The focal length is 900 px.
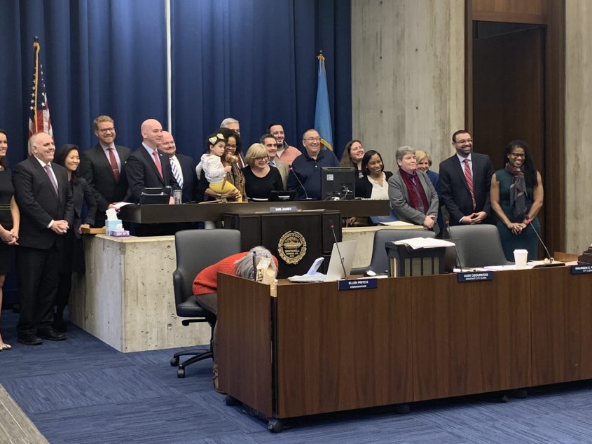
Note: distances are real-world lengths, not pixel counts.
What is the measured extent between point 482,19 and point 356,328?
5.65m

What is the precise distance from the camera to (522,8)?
9.26 meters

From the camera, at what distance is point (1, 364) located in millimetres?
5838

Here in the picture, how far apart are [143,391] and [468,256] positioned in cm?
223

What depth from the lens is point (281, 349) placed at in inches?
164

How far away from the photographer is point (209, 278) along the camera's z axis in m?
5.11

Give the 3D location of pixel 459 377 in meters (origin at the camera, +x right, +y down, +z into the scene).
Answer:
(0.84, 0.79, 4.59)

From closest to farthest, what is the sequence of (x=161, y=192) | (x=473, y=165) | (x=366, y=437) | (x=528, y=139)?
(x=366, y=437), (x=161, y=192), (x=473, y=165), (x=528, y=139)

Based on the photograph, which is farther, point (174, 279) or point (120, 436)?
point (174, 279)

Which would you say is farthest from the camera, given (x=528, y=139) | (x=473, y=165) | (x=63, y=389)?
(x=528, y=139)

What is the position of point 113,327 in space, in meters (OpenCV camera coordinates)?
(-1.31, 0.76, 6.43)

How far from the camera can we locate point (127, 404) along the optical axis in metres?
4.78

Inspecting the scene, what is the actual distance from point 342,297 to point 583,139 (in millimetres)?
5413

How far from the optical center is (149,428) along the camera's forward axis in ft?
14.1

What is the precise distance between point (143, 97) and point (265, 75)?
136cm

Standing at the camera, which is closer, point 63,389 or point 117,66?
point 63,389

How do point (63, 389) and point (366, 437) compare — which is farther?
point (63, 389)

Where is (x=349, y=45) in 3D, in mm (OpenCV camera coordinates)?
(586, -1946, 9858)

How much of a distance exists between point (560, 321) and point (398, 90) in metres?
4.67

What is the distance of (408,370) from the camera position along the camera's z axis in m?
4.47

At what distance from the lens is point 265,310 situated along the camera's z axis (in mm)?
4213

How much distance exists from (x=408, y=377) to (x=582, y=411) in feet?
2.98

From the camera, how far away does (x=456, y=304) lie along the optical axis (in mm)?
4589
